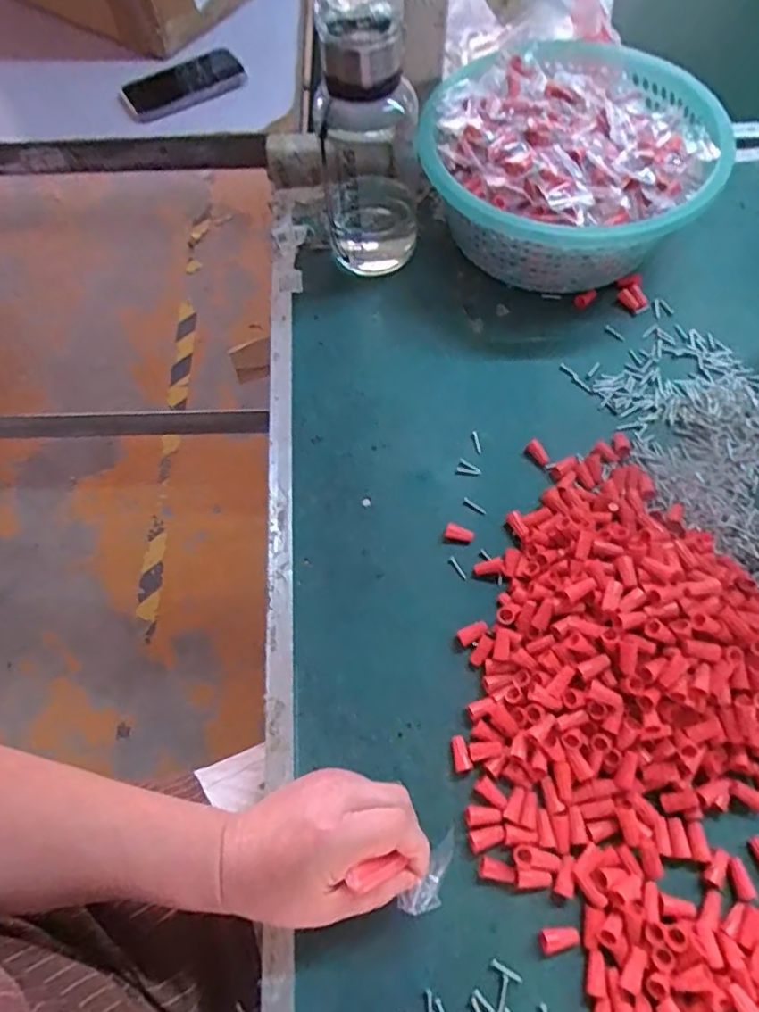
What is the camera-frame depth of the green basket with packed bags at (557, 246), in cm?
58.9
